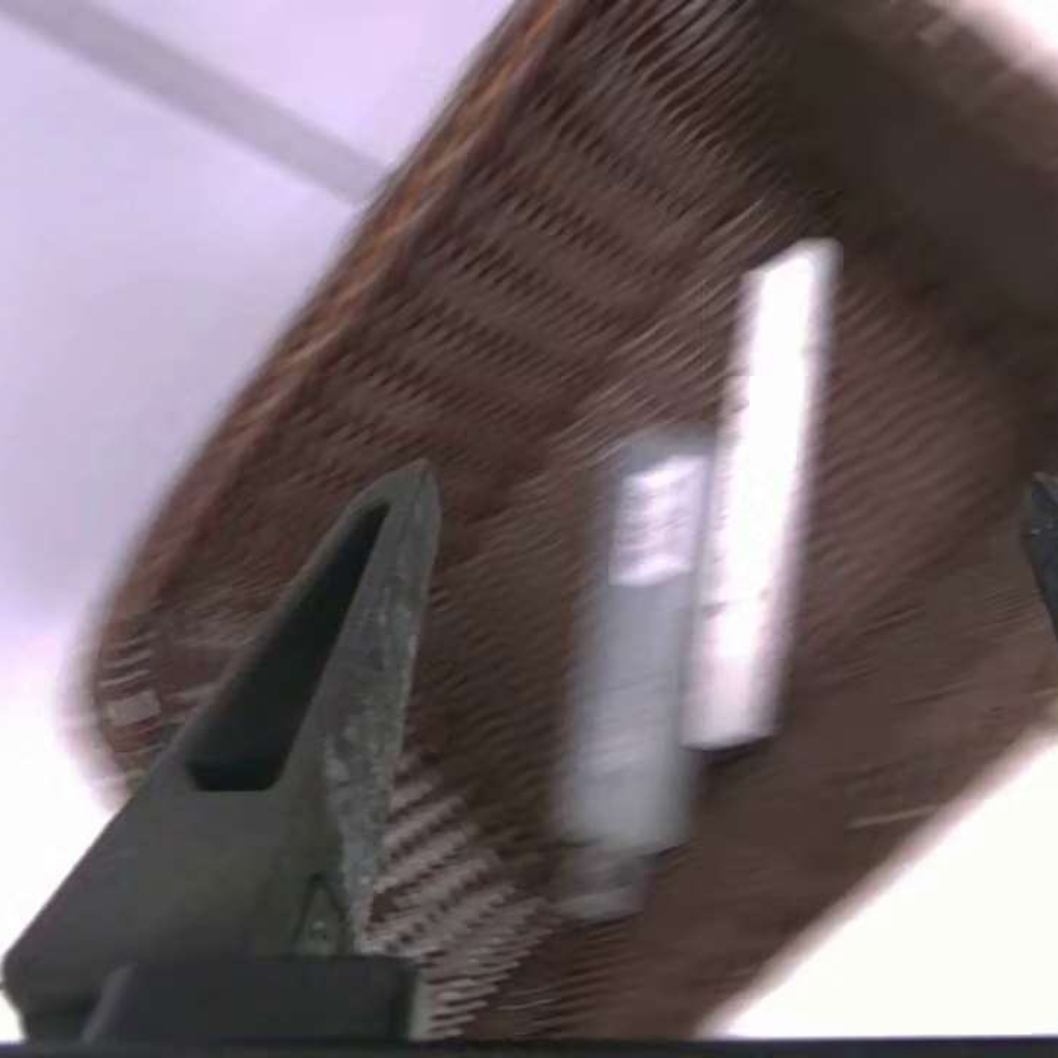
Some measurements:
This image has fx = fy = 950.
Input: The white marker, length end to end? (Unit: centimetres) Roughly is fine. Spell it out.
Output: sixteen centimetres
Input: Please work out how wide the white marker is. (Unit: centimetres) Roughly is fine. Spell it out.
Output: three centimetres
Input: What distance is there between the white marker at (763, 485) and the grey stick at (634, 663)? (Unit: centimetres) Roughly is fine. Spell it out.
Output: seven centimetres
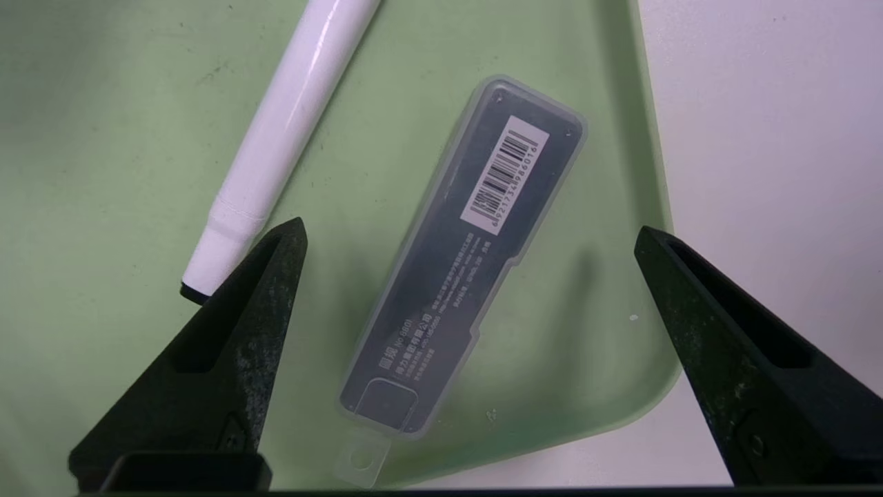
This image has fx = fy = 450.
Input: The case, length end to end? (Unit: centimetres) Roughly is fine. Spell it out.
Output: twelve centimetres
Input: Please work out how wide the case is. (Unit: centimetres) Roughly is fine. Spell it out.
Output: three centimetres
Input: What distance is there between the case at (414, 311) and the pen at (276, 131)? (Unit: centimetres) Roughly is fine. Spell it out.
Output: seven centimetres
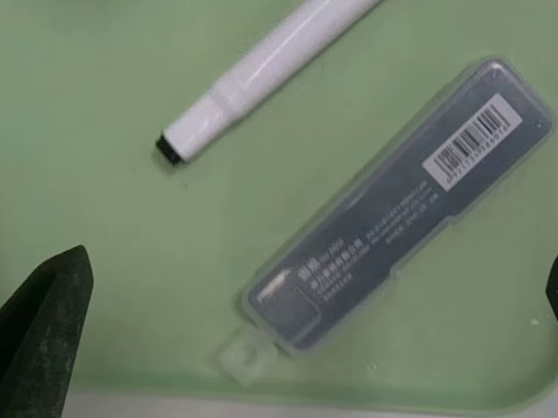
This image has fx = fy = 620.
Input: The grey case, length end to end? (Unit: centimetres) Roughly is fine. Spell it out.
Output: thirteen centimetres
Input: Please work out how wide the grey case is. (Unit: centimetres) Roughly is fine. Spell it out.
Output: three centimetres
